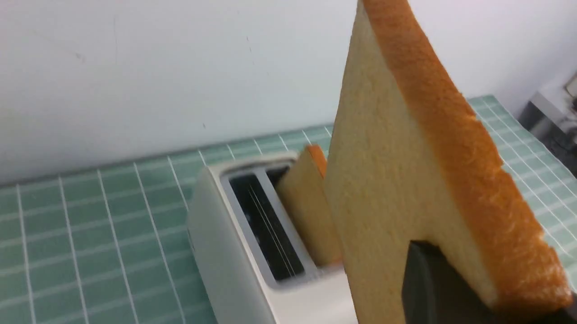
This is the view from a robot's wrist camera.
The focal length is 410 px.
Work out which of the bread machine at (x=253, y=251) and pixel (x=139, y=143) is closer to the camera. bread machine at (x=253, y=251)
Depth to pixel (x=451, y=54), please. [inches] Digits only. 30.1
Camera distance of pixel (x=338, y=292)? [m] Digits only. 0.377
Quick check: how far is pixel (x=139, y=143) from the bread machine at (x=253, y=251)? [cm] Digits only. 30.9
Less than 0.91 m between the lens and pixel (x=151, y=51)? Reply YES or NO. YES
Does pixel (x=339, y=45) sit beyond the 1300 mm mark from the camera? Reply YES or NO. NO
